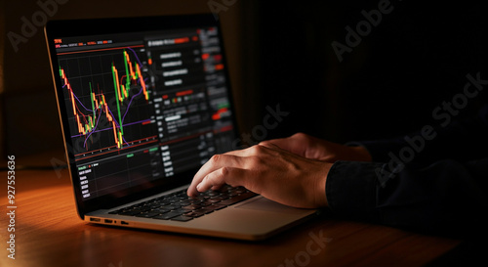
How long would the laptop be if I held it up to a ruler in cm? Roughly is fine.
about 32 centimeters
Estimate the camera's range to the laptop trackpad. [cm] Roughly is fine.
about 93 centimeters
